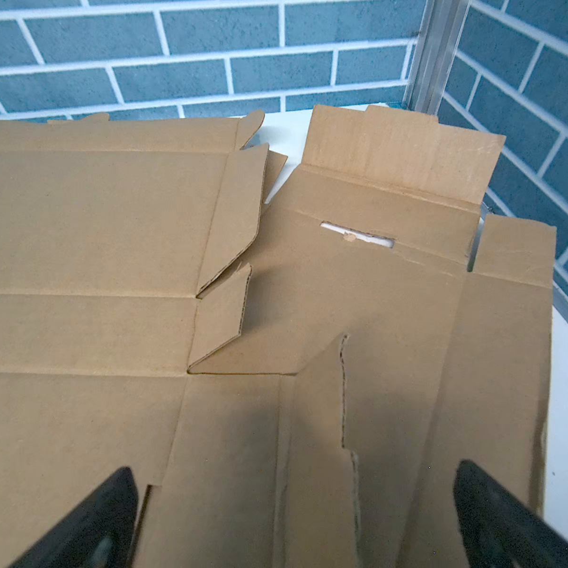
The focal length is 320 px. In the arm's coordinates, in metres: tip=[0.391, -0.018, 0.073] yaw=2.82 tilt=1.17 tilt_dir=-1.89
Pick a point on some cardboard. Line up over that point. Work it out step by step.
Cardboard: pixel (391, 176)
Going straight down, the gripper lands at: (289, 512)
Error right in the picture ~ 0.091 m
Error up in the picture ~ 0.231 m
Picture right, in the arm's axes = (cos(yaw), sin(yaw)) = (cos(2.82), sin(2.82)) = (-0.949, 0.316)
Picture up, in the arm's axes = (-sin(yaw), cos(yaw)) = (-0.316, -0.949)
Move = error right * picture right + error up * picture up = 0.091 * (-0.949, 0.316) + 0.231 * (-0.316, -0.949) = (-0.159, -0.190) m
Goal = tip + move = (0.391, -0.018) + (-0.159, -0.190) = (0.232, -0.208) m
Length of the move = sqrt((-0.159)**2 + (-0.190)**2) = 0.248 m
Lined up already (within 0.02 m)? 0.248 >= 0.02, so no
